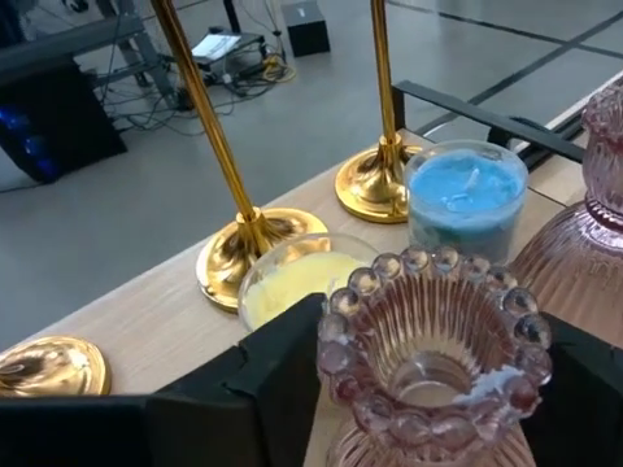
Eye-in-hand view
Prompt: If a person has spotted the blue candle seen at [465, 195], is looking rightward in the picture the right advice for finding the yellow candle seen at [304, 280]?
Response: no

Prompt: If this photo were mirrored horizontally, would the blue candle seen at [465, 195] appear to the left or right of the yellow candle seen at [304, 280]?
Response: left

Prompt: In a top-to-bottom list of what's in the photo, would the blue candle seen at [465, 195] be placed ahead of the yellow candle seen at [304, 280]?
Response: yes

